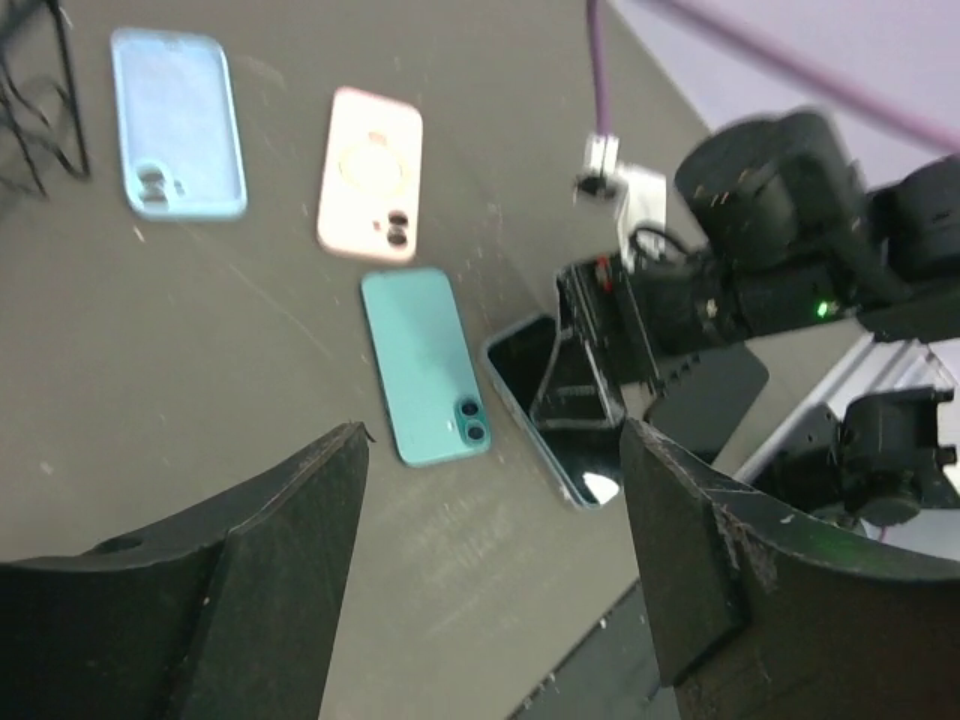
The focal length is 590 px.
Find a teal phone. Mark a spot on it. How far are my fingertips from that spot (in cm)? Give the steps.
Where the fingertips would meet: at (491, 436), depth ≈ 14.9 cm
Teal phone: at (429, 365), depth ≈ 43.3 cm
Forward = object depth - fingertip depth = 43.3 - 14.9 = 28.4 cm
Right of the fingertips ≈ -4.4 cm
Down from the fingertips ≈ -1.6 cm
Distance = sqrt(forward^2 + right^2 + down^2) = sqrt(28.4^2 + (-4.4)^2 + (-1.6)^2) = 28.8 cm
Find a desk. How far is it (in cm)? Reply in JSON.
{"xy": [225, 345], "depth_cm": 38.8}
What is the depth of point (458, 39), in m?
0.572
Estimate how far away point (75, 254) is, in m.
0.373
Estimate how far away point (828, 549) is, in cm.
6.9
